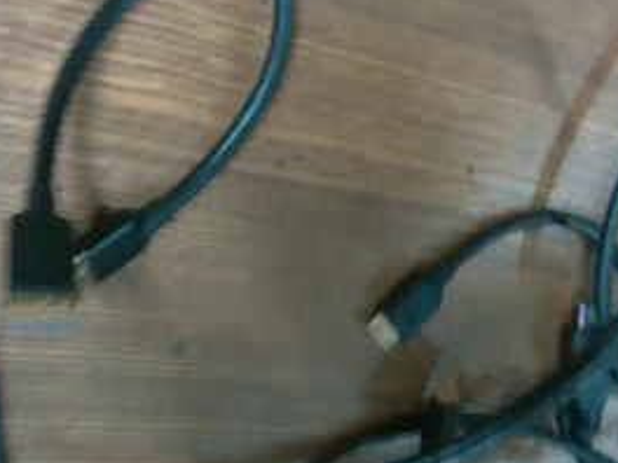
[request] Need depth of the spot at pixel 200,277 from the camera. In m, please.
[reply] 0.225 m, roughly.
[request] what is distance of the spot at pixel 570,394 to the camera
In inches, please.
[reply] Maybe 11.0 in.
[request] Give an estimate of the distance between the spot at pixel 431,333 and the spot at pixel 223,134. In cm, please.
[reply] Close to 10.1 cm.
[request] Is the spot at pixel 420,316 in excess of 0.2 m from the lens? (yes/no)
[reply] Yes
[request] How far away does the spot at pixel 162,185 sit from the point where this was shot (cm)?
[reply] Maybe 21.6 cm.
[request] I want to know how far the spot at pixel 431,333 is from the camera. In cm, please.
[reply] Looks like 26.3 cm.
